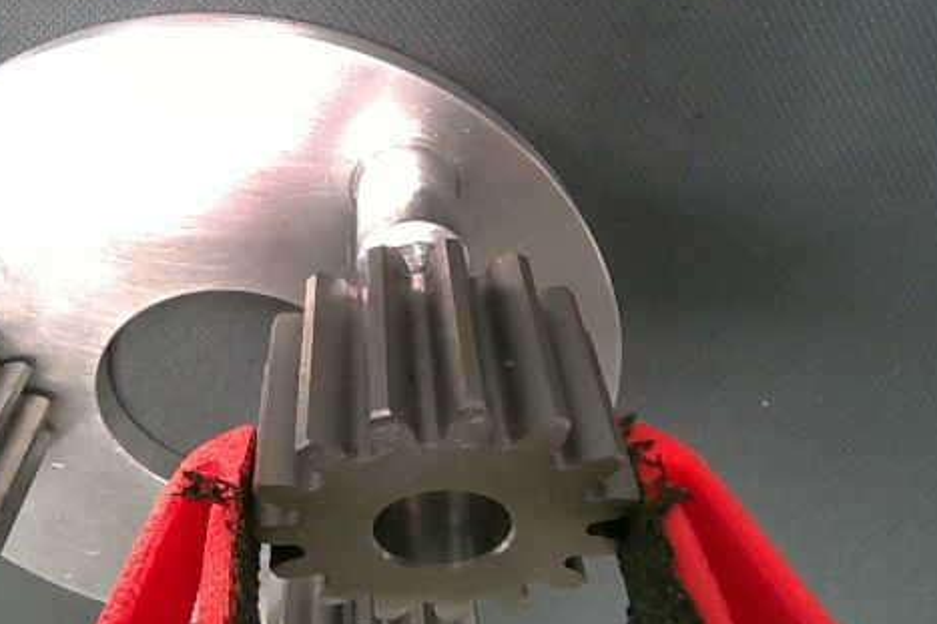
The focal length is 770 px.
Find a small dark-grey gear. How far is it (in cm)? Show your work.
Pixel: (444, 462)
Endpoints: (259, 450), (609, 403)
Span in pixels = sqrt((609 - 259)^2 + (450 - 403)^2) = 353 px
Real span: about 3.7 cm
Distance from the camera = focal length * real span / span in pixels = 770 * 3.7 / 353 = 8.1 cm
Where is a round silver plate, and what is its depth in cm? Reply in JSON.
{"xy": [141, 165], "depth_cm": 11.7}
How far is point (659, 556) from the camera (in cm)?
7.6
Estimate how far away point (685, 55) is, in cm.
11.5
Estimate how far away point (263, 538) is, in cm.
8.3
